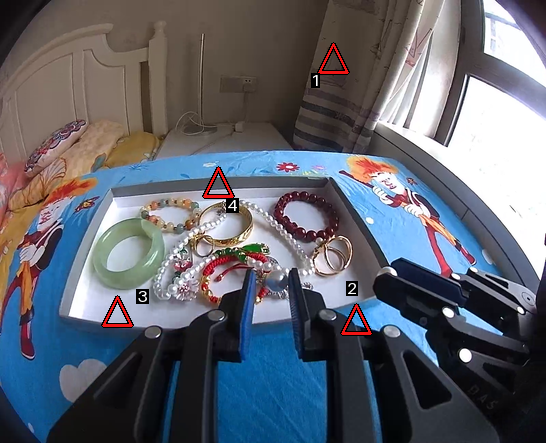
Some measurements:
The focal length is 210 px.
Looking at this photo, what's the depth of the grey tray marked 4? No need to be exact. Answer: ~240mm
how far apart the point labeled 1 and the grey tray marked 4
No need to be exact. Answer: ~711mm
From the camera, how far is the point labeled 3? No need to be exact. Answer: ~133mm
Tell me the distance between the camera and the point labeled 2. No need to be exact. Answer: ~163mm
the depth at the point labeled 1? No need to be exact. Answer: ~570mm
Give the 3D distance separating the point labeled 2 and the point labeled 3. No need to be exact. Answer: ~210mm
